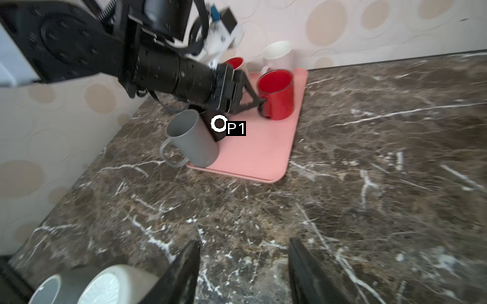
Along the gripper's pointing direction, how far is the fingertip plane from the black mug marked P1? Approx. 36.0 centimeters.
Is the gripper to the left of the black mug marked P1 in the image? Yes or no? no
